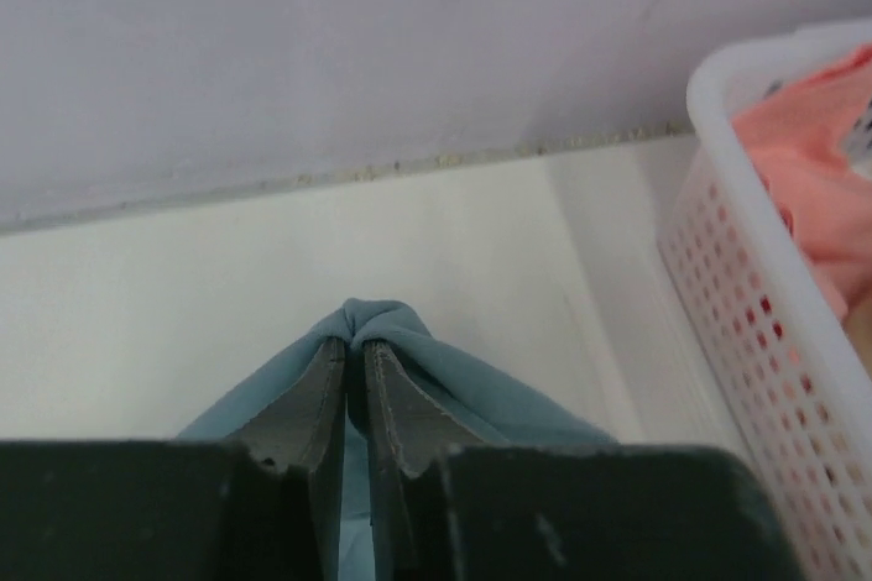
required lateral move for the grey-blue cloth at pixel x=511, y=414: right
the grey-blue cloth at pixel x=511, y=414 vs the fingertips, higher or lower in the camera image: lower
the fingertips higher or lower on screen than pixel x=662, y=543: higher
